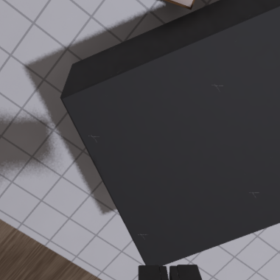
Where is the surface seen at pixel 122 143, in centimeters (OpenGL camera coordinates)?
(-0.9, -0.2, -19.9)

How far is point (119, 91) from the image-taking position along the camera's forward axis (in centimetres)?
18.8

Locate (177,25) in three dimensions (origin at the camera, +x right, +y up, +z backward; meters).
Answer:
(0.021, 0.066, -0.229)

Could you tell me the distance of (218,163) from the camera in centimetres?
20.7

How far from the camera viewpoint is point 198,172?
0.684 ft

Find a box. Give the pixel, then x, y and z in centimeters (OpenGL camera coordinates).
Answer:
(210, 122), at (3.5, 0.9, -19.8)

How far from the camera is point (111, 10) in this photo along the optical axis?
245 mm

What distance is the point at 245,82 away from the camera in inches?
7.53

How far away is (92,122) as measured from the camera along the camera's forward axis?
193 millimetres

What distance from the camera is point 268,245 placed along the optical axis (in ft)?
1.069

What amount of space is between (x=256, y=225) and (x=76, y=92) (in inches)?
4.86

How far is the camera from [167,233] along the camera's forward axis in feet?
0.728
